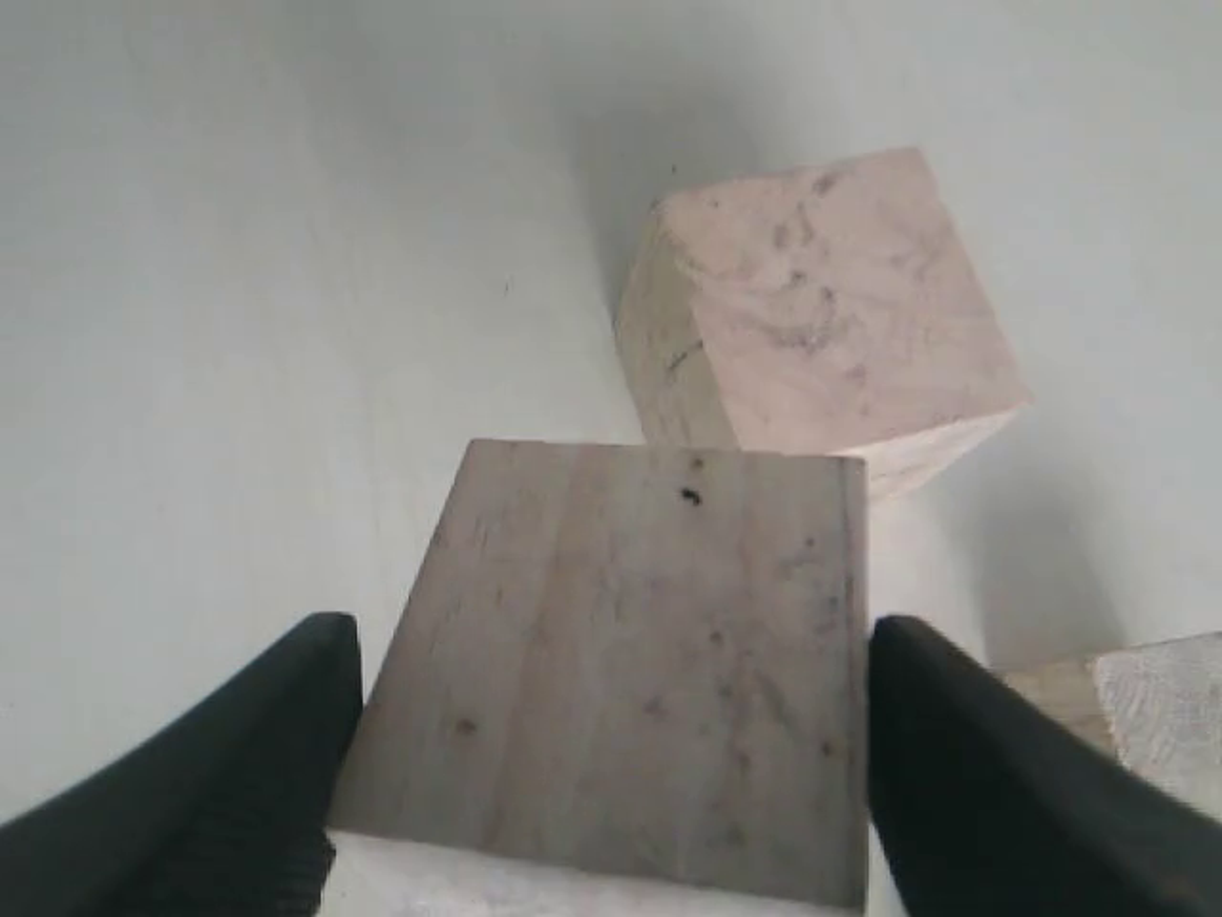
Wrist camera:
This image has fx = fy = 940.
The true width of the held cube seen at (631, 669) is 6 cm.
